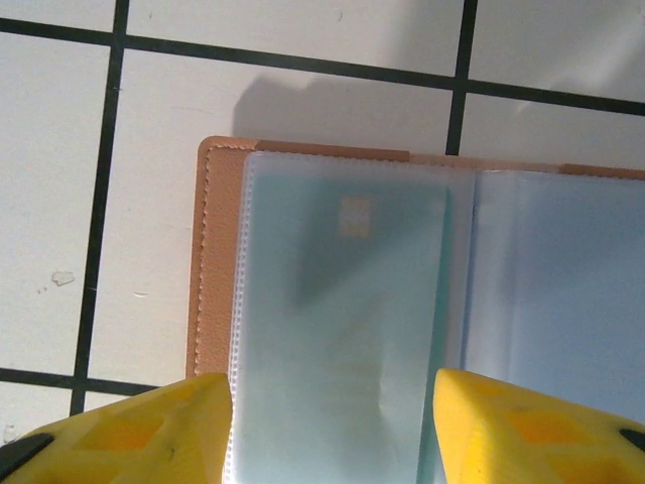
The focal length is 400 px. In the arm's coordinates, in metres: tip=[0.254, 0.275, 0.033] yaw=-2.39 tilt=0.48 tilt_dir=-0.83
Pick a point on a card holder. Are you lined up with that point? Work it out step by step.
Card holder: pixel (213, 263)
Going straight down, the gripper lands at: (330, 375)
Gap right in the picture ≈ -0.033 m
Gap up in the picture ≈ 0.031 m
Picture right, in the arm's axes = (cos(yaw), sin(yaw)) = (cos(-2.39), sin(-2.39)) = (-0.731, -0.683)
Picture up, in the arm's axes = (-sin(yaw), cos(yaw)) = (0.683, -0.731)
Move = gap right × picture right + gap up × picture up = -0.033 × (-0.731, -0.683) + 0.031 × (0.683, -0.731) = (0.045, 0.000) m
Target = tip + move = (0.254, 0.275) + (0.045, 0.000) = (0.299, 0.275) m
Length of the move = √(0.045² + 0.000²) = 0.045 m
Lined up (within 0.02 m)? 0.045 ≥ 0.02, so no
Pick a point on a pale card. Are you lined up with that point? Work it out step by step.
Pale card: pixel (343, 333)
Going straight down, the gripper lands at: (330, 375)
Gap right in the picture ≈ 0.004 m
Gap up in the picture ≈ 0.011 m
Picture right, in the arm's axes = (cos(yaw), sin(yaw)) = (cos(-2.39), sin(-2.39)) = (-0.731, -0.683)
Picture up, in the arm's axes = (-sin(yaw), cos(yaw)) = (0.683, -0.731)
Move = gap right × picture right + gap up × picture up = 0.004 × (-0.731, -0.683) + 0.011 × (0.683, -0.731) = (0.005, -0.011) m
Target = tip + move = (0.254, 0.275) + (0.005, -0.011) = (0.259, 0.264) m
Length of the move = √(0.005² + (-0.011)²) = 0.012 m
Lined up (within 0.02 m)? 0.012 < 0.02, so yes
